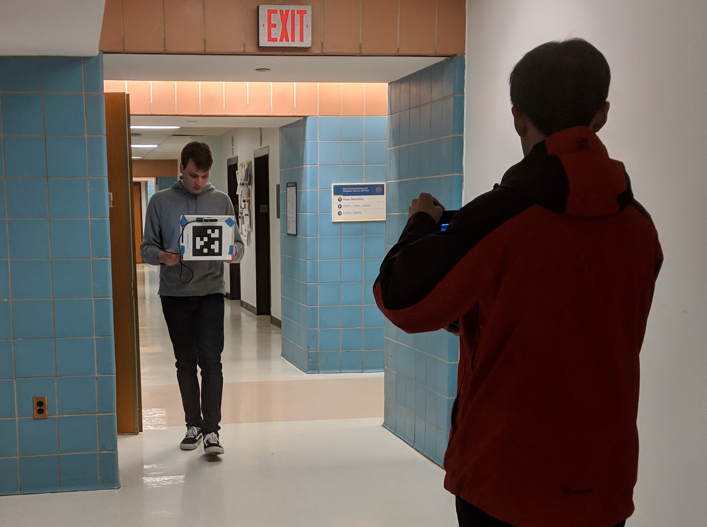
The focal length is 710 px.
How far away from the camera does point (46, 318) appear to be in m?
3.19

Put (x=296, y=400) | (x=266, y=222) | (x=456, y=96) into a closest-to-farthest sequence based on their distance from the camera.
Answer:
(x=456, y=96) < (x=296, y=400) < (x=266, y=222)

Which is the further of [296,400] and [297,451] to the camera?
[296,400]

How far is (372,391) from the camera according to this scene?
527 cm

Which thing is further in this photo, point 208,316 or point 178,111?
point 178,111

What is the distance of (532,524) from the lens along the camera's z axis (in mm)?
1160

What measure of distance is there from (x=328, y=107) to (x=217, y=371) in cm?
270

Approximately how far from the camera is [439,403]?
364 centimetres

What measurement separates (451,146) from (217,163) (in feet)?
30.1

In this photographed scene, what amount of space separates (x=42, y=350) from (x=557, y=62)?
2771 mm

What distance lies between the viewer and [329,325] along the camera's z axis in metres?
5.88

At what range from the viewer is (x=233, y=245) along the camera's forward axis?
3545 millimetres

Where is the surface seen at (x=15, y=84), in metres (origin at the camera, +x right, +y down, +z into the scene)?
(-1.46, -0.77, 3.07)

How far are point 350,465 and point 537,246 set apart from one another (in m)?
2.75

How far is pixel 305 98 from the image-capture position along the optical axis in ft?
18.4

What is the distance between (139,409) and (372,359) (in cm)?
224

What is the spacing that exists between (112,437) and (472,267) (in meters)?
2.62

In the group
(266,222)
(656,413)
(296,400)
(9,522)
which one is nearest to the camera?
(656,413)

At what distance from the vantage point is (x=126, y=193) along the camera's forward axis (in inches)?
156

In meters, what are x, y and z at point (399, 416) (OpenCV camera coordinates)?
(0.27, 0.89, 4.15)

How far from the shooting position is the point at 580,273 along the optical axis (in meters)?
1.13

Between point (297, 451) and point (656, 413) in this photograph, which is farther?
point (297, 451)

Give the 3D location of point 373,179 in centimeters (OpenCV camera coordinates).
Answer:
(16, -69, 580)
